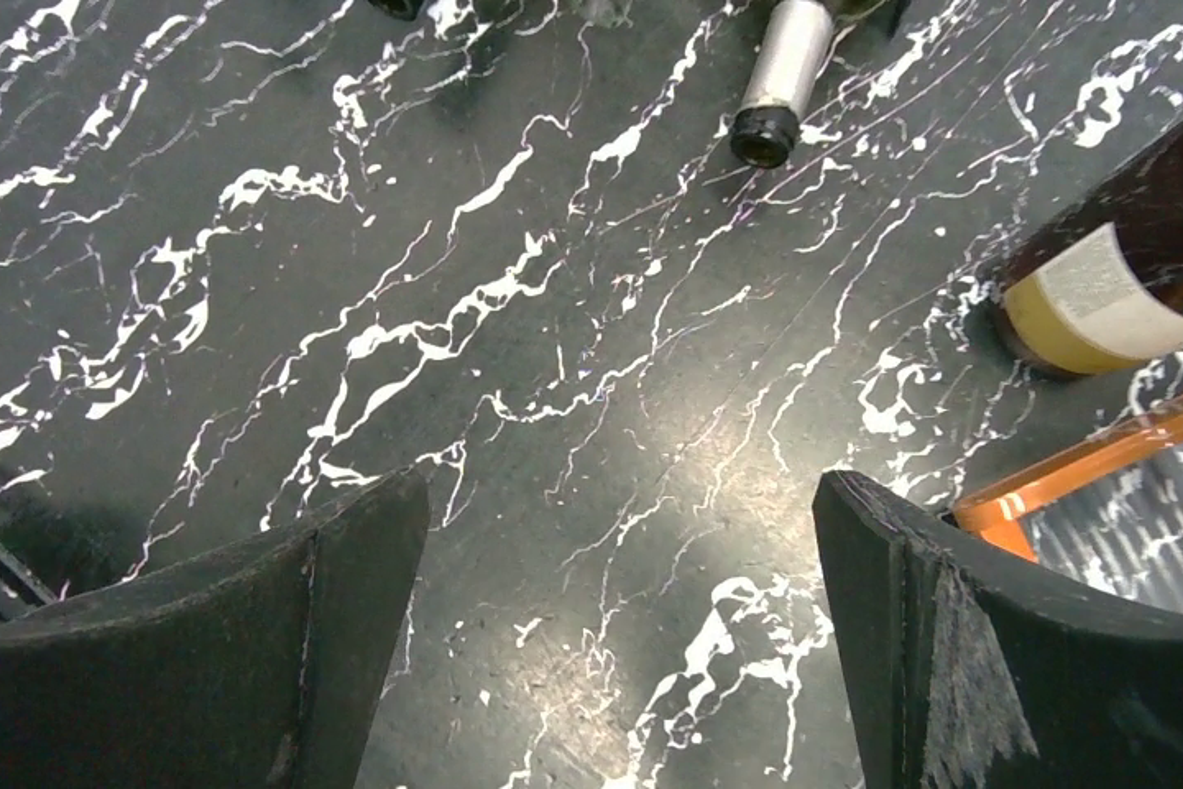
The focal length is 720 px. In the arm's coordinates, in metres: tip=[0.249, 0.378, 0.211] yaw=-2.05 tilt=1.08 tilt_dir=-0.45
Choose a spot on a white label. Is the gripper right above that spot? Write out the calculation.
White label: at (1116, 316)
Where the gripper would land: (653, 522)
Error right in the image ~ 0.179 m
Error up in the image ~ 0.073 m
Image right, in the arm's axes = (cos(yaw), sin(yaw)) = (cos(-2.05), sin(-2.05)) = (-0.461, -0.887)
Image up, in the arm's axes = (-sin(yaw), cos(yaw)) = (0.887, -0.461)
Move = error right * image right + error up * image up = 0.179 * (-0.461, -0.887) + 0.073 * (0.887, -0.461) = (-0.018, -0.192) m
New position = tip + move = (0.249, 0.378) + (-0.018, -0.192) = (0.231, 0.186) m
Length of the move = sqrt((-0.018)**2 + (-0.192)**2) = 0.193 m
Lined up (within 0.02 m)? 0.193 >= 0.02, so no
